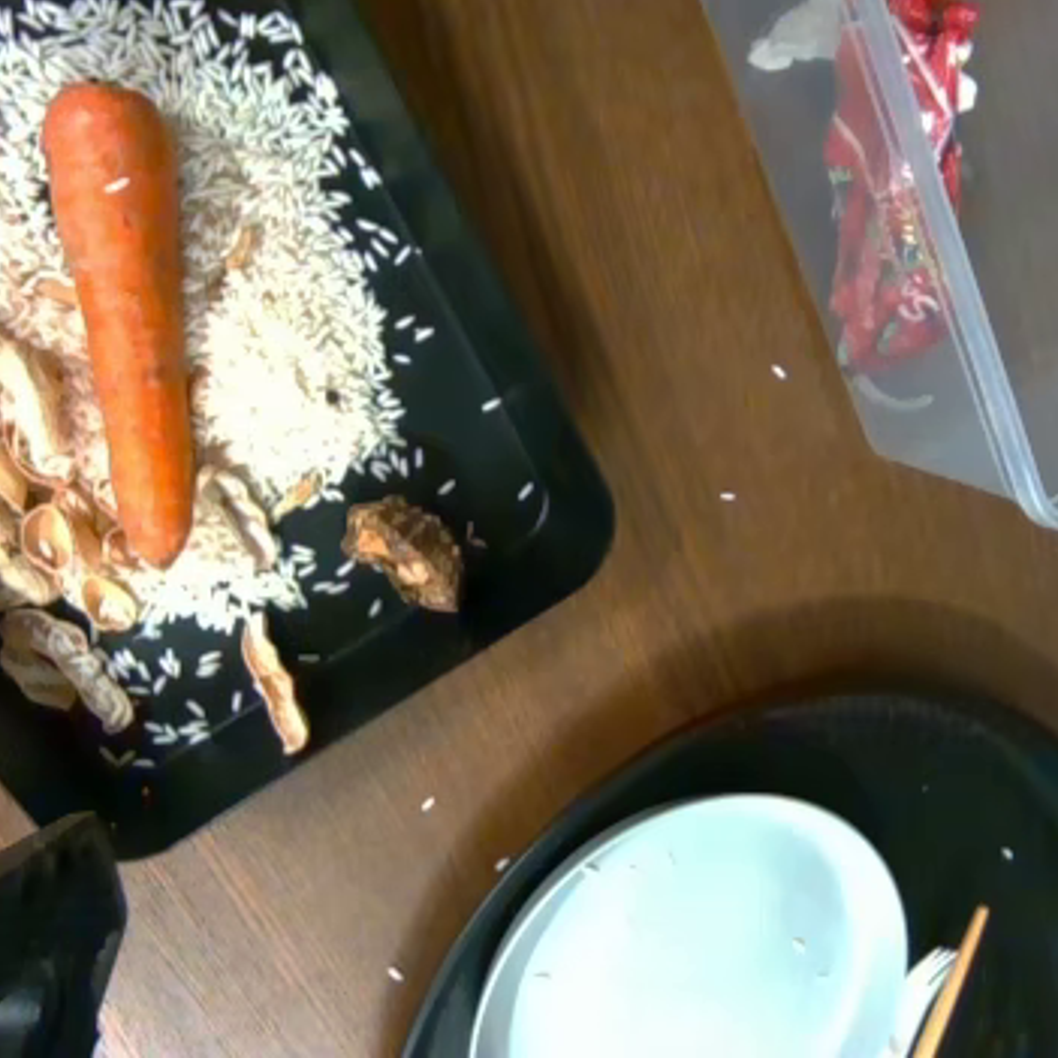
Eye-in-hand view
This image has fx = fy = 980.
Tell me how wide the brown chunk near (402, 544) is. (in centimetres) 2.5 cm
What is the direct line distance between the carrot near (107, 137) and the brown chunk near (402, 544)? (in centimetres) 13.7 cm
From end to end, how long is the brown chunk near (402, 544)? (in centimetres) 4.2 cm
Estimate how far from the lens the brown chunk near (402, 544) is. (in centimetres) 30.7 cm
